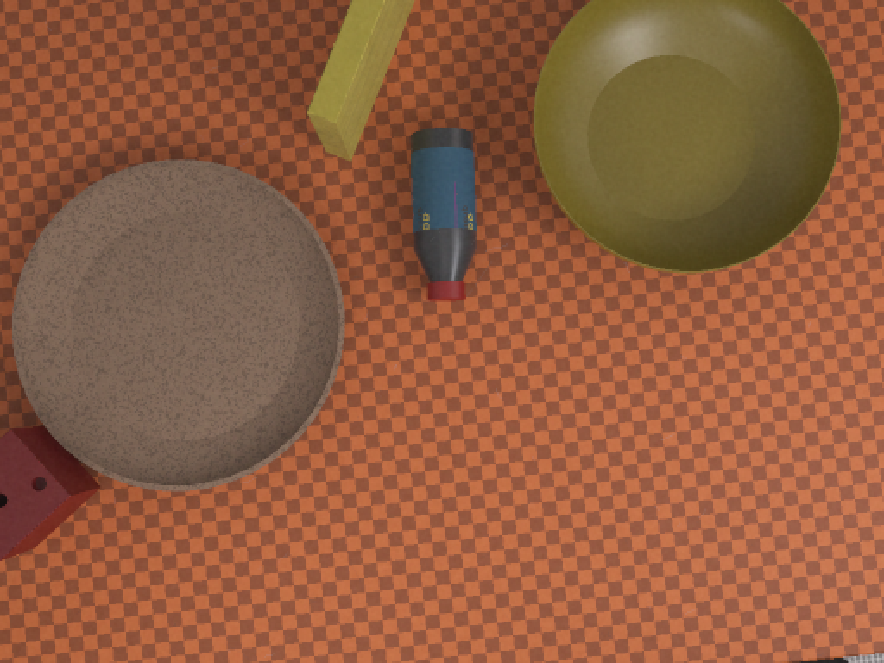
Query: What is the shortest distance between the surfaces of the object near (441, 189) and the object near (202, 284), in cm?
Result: 6.3 cm.
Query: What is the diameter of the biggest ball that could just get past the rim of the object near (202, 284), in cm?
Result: 25.2 cm.
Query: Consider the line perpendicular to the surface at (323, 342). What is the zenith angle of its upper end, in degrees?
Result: 32 degrees.
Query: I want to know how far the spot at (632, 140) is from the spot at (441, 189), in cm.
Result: 16.9 cm.
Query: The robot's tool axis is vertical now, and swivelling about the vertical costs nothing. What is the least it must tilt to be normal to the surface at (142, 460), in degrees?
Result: 29 degrees.
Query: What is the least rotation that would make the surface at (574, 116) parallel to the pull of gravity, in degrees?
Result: 63 degrees.
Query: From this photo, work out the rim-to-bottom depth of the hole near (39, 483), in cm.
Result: 0.8 cm.
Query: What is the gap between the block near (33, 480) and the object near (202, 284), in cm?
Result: 0.6 cm.
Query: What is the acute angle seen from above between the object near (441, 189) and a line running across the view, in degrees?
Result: 88 degrees.
